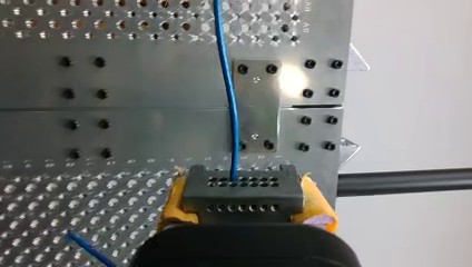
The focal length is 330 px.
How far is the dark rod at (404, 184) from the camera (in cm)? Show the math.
Real size ≈ 2.9 cm
Endpoints: (404, 171), (405, 193)
Size in the image = sqrt((405 - 404)^2 + (193 - 171)^2) = 22 px
Depth = focal length * real size / size in the image = 330 * 2.9 / 22 = 43.5 cm
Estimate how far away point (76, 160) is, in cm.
34.4
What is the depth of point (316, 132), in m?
0.374
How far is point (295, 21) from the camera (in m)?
0.342
